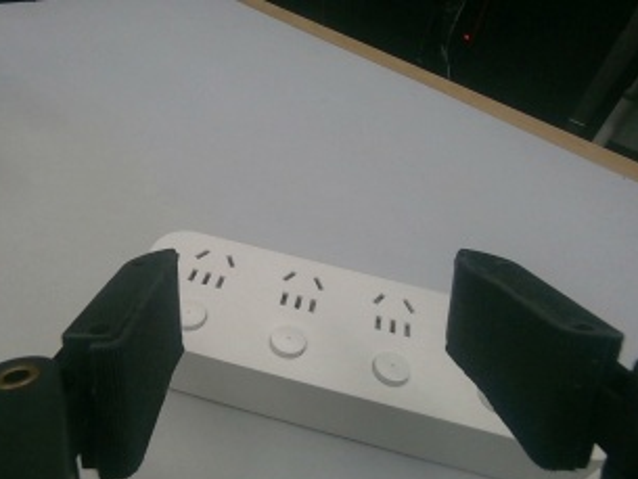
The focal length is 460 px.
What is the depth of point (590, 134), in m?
1.532
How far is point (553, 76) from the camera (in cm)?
159.4
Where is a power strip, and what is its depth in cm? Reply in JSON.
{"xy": [312, 337], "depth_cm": 18.5}
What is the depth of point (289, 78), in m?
0.467
